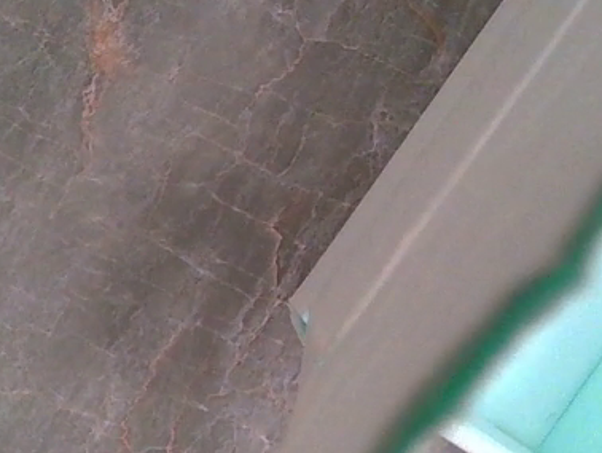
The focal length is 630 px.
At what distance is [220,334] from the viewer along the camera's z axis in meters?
0.193

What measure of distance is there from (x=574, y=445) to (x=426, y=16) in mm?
144

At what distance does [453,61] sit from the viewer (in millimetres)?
204

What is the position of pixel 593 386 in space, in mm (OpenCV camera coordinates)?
(97, 53, 209)

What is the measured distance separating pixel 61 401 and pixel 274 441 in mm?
68

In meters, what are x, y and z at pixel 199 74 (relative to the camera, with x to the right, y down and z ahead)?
(-0.030, -0.045, 0.190)

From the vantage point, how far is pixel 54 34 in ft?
0.597

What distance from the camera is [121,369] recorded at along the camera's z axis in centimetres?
18.8

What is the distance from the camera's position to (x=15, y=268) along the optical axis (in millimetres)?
182

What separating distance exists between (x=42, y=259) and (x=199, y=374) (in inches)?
2.33

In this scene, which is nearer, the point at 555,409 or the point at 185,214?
the point at 185,214

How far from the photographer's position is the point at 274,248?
0.641ft

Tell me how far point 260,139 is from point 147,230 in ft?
0.144

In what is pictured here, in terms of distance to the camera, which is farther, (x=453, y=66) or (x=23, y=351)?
(x=453, y=66)

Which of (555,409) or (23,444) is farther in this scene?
(555,409)

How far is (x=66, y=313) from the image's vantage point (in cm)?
18.5

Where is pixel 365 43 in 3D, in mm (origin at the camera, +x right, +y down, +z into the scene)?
(20, -56, 198)

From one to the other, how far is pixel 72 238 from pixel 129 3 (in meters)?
0.070

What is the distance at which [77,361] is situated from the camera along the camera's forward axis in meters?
0.186

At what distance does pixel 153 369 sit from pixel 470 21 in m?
0.147

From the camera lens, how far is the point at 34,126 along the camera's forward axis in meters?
0.182
